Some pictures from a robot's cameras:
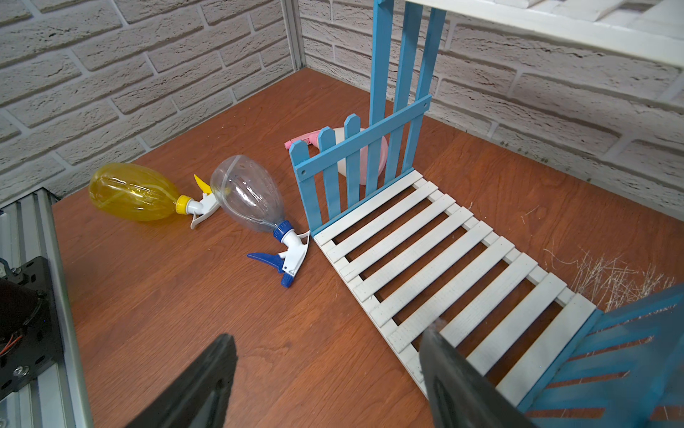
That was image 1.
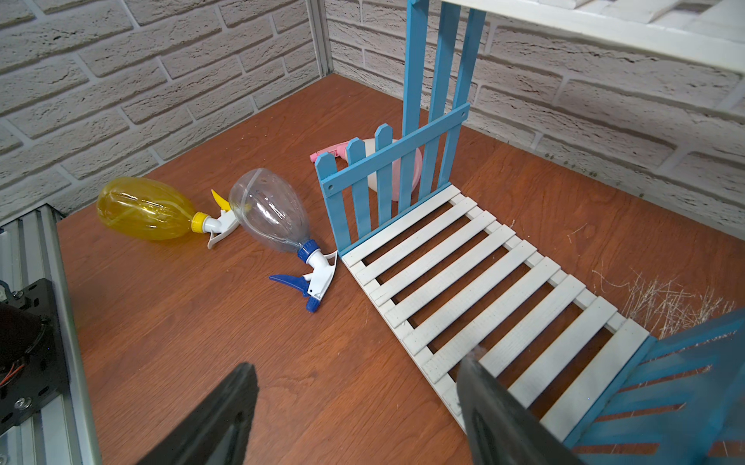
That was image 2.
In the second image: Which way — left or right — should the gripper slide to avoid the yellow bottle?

Right

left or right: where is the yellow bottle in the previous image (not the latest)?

Left

